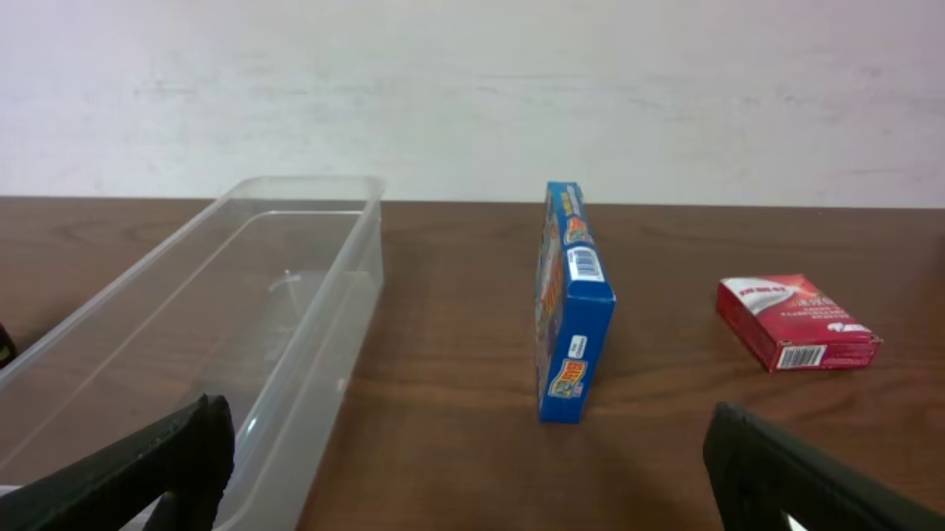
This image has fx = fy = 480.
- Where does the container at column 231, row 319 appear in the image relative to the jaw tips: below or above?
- Above
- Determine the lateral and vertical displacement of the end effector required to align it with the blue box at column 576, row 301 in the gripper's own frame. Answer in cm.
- Right by 6 centimetres; down by 6 centimetres
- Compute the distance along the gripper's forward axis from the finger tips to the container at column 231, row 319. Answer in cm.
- 27 centimetres
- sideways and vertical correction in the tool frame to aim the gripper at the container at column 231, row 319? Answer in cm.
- Left by 20 centimetres; down by 14 centimetres
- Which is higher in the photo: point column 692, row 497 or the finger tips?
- The finger tips
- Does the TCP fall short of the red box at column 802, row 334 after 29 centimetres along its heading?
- No
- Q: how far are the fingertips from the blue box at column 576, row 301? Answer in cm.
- 18 centimetres
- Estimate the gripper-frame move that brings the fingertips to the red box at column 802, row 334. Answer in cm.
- Right by 23 centimetres; down by 11 centimetres; forward by 21 centimetres
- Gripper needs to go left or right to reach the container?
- Left
